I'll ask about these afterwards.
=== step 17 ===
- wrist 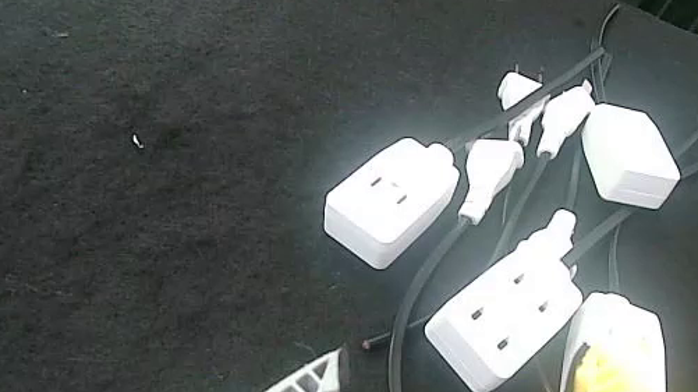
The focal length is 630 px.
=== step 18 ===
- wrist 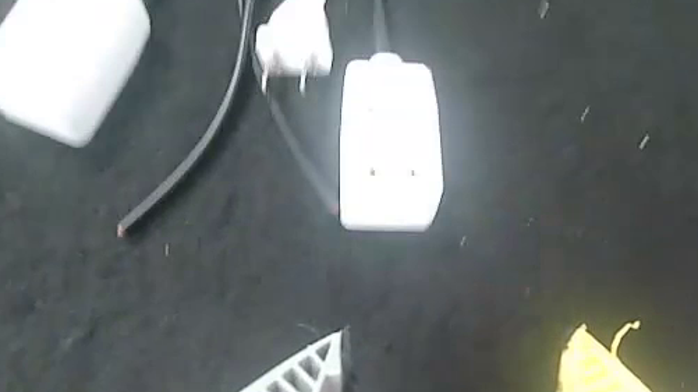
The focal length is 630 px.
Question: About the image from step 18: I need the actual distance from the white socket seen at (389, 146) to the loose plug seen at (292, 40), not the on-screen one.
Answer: Between the white socket seen at (389, 146) and the loose plug seen at (292, 40), the distance is 5.4 centimeters.

